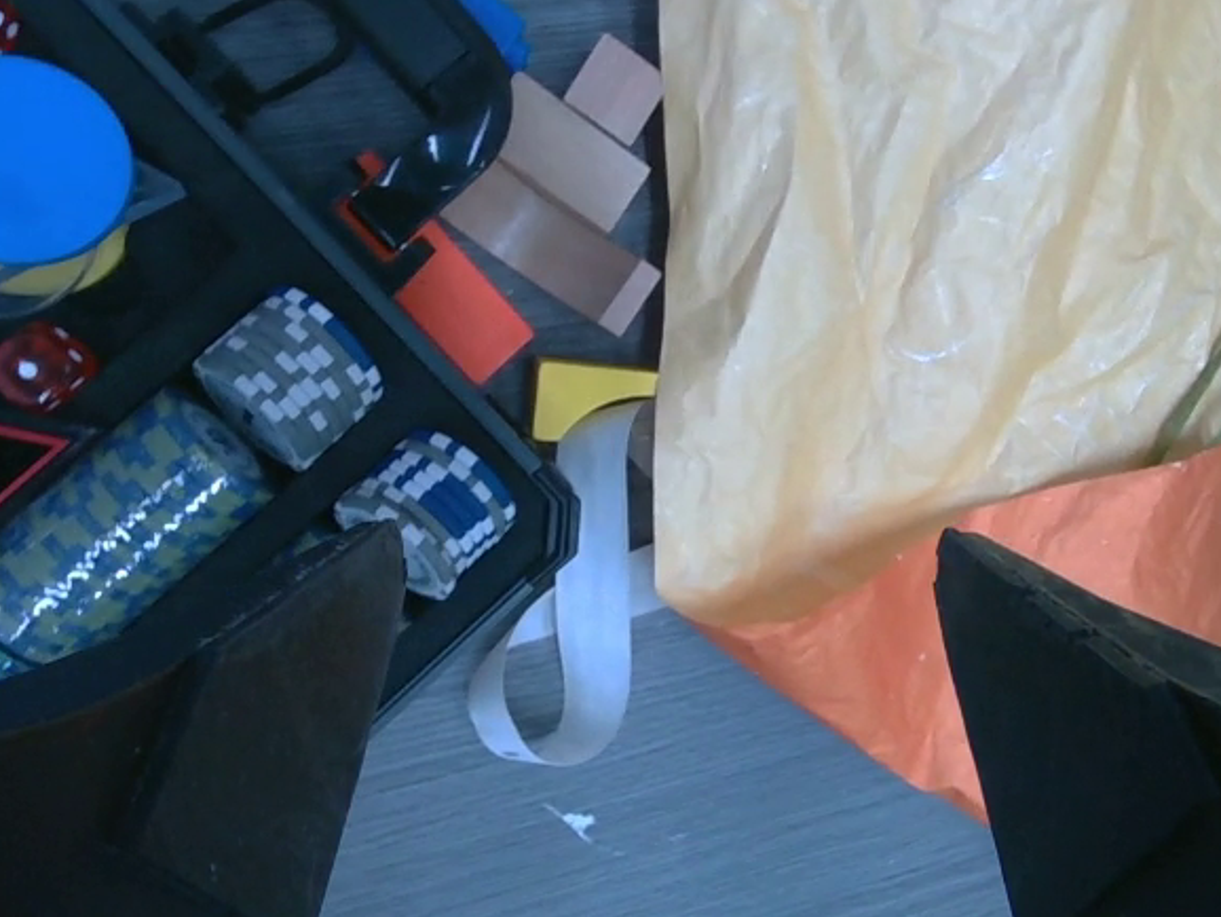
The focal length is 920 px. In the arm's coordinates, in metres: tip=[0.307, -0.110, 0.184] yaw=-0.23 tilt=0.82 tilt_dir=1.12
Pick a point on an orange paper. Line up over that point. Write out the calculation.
Orange paper: at (1133, 533)
Spot straight below the gripper: (561, 445)
Offset right in the image ≈ 0.221 m
Offset up in the image ≈ -0.040 m
Image right, in the arm's axes = (cos(yaw), sin(yaw)) = (cos(-0.23), sin(-0.23)) = (0.974, -0.228)
Image up, in the arm's axes = (-sin(yaw), cos(yaw)) = (0.228, 0.974)
Move = offset right × image right + offset up × image up = 0.221 × (0.974, -0.228) + (-0.040) × (0.228, 0.974) = (0.206, -0.089) m
Goal = tip + move = (0.307, -0.110) + (0.206, -0.089) = (0.513, -0.199) m
Length of the move = √(0.206² + (-0.089)²) = 0.224 m
Lined up before moving (within 0.02 m)? 0.224 ≥ 0.02, so no
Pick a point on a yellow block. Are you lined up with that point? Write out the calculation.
Yellow block: at (579, 389)
Spot straight below the gripper: (561, 445)
Offset right in the image ≈ 0.005 m
Offset up in the image ≈ 0.018 m
Image right, in the arm's axes = (cos(yaw), sin(yaw)) = (cos(-0.23), sin(-0.23)) = (0.974, -0.228)
Image up, in the arm's axes = (-sin(yaw), cos(yaw)) = (0.228, 0.974)
Move = offset right × image right + offset up × image up = 0.005 × (0.974, -0.228) + 0.018 × (0.228, 0.974) = (0.009, 0.016) m
Goal = tip + move = (0.307, -0.110) + (0.009, 0.016) = (0.316, -0.094) m
Length of the move = √(0.009² + 0.016²) = 0.018 m
Lined up (within 0.02 m)? 0.018 < 0.02, so yes
